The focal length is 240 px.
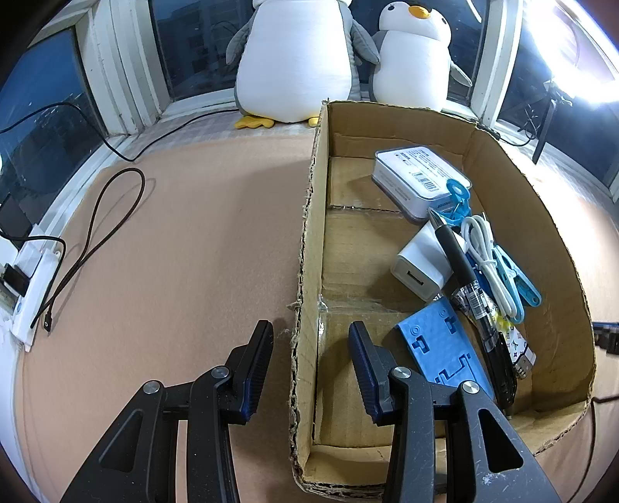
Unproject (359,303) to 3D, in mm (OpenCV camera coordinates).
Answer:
(30, 24, 143)

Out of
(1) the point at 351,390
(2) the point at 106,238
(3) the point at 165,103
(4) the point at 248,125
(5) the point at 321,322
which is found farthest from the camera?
(3) the point at 165,103

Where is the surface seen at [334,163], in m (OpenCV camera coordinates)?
(0.023, -0.098, 0.218)

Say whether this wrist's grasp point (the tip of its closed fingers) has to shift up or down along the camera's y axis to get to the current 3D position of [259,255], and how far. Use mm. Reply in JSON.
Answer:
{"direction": "up", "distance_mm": 41}

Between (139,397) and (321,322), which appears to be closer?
(139,397)

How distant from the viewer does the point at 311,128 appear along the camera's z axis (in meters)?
0.278

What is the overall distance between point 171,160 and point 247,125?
116 millimetres

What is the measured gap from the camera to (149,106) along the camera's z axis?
12.81 inches

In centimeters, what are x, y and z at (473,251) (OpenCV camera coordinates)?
(11.0, -0.9, 13.5)

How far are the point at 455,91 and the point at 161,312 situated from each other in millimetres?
590

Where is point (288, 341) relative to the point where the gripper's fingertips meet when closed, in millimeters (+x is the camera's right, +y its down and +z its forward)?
(-13, 11, 6)

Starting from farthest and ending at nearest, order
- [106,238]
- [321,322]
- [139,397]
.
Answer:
[106,238]
[321,322]
[139,397]

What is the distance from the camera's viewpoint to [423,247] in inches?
5.41

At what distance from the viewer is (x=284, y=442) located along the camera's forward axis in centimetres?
10.3

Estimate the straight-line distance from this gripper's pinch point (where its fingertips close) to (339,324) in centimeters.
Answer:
1.8

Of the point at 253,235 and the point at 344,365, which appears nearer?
the point at 344,365

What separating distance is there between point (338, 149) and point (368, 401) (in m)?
0.223

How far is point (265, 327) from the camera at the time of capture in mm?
112

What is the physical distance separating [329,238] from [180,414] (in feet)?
0.468

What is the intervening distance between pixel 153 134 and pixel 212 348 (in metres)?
0.423

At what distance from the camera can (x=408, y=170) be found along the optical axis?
17.1 centimetres

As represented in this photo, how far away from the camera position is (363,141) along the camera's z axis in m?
0.213

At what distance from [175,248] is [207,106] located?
35.8cm

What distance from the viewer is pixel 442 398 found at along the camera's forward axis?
66 mm

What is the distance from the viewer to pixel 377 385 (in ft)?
0.237

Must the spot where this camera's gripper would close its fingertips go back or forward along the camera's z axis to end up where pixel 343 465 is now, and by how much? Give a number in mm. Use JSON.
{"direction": "back", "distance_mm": 46}

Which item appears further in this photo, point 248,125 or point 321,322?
point 248,125
